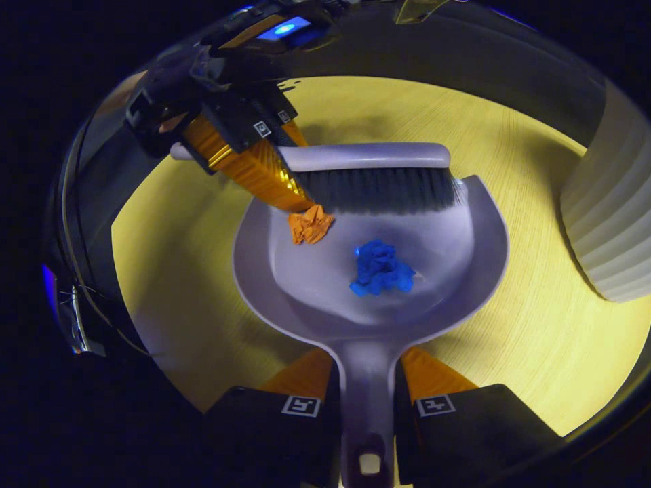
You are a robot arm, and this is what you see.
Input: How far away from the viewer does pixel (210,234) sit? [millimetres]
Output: ~251 millimetres
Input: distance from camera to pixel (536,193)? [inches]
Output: ~6.0 inches
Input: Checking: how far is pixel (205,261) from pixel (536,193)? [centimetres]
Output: ~40.0 centimetres
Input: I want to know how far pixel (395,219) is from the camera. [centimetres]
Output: ~16.7 centimetres
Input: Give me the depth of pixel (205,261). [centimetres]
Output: ~23.4 centimetres
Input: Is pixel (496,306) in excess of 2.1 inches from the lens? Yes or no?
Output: yes
